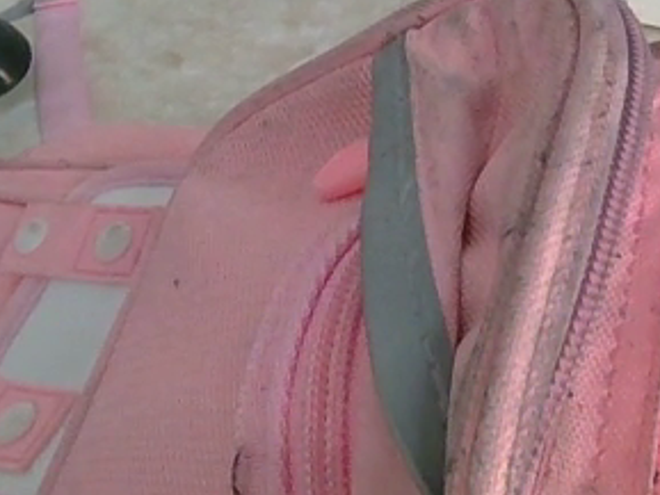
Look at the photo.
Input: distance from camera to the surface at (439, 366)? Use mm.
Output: The picture puts the surface at (439, 366) at a depth of 116 millimeters.
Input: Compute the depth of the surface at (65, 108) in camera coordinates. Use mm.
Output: The surface at (65, 108) sits 510 millimeters from the camera.
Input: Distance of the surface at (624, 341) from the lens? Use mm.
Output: From the lens, the surface at (624, 341) is about 118 millimeters away.
